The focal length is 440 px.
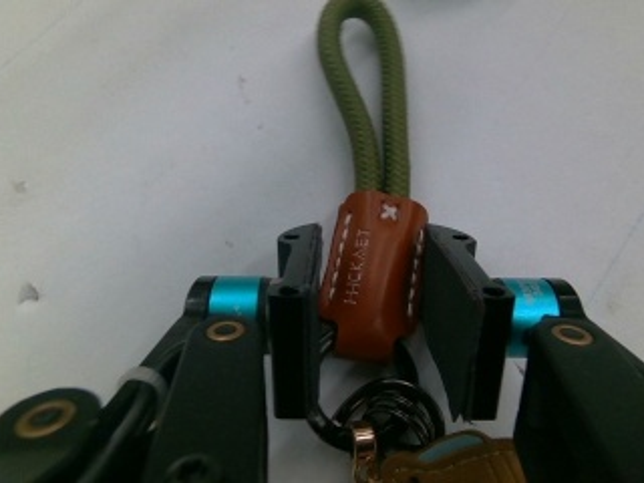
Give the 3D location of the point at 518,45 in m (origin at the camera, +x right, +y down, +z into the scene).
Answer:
(0.060, -0.060, 0.132)

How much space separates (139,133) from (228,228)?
42mm

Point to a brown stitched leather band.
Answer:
(373, 276)

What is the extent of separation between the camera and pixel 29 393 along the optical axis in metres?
0.11

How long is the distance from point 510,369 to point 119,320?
0.10m

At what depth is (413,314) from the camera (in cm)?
9.1

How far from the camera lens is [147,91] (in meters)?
0.13

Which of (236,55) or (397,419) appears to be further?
(236,55)

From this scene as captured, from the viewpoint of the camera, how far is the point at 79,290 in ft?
0.38

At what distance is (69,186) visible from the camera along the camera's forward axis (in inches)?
4.95

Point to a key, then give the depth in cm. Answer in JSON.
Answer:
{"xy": [407, 447], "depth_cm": 9.1}

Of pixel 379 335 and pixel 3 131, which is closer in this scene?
pixel 379 335

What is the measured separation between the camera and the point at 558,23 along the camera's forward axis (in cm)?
13.3

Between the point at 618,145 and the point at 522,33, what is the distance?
45mm

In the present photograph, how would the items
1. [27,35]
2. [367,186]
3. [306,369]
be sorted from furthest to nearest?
[27,35] > [367,186] > [306,369]

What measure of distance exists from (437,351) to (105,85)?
124 mm

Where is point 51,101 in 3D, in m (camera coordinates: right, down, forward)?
(-0.083, -0.043, 0.135)

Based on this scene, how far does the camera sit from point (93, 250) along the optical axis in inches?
4.70

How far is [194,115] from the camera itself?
0.13 meters
